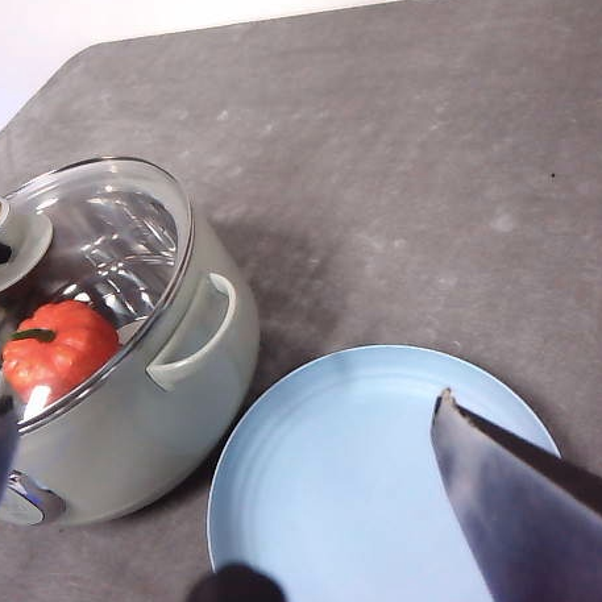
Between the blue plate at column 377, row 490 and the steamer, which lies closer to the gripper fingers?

The steamer

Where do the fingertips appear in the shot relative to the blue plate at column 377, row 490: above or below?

Above

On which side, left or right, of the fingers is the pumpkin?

Left

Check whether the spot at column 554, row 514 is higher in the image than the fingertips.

No

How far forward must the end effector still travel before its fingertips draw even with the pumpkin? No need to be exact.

Around 24 centimetres

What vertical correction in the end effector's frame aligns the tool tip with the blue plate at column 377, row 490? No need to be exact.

16 centimetres down

